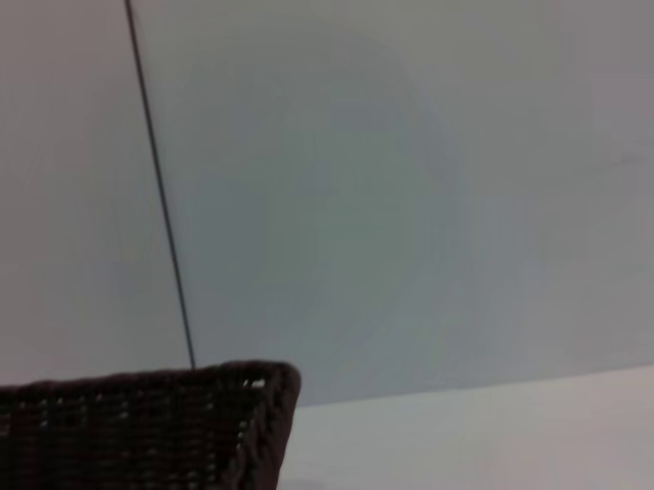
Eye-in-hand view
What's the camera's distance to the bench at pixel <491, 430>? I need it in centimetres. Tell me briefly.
46.8 centimeters, roughly.
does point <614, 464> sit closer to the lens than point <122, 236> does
yes
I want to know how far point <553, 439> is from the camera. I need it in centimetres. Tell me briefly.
I'd estimate 44.6 centimeters.
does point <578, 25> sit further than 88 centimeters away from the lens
no
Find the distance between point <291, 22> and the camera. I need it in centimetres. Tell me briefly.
Somewhere near 46.2 centimeters.
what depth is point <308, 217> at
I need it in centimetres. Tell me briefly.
I'd say 49.0 centimeters.
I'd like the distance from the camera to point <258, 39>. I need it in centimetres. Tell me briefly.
About 46.3 centimeters from the camera.
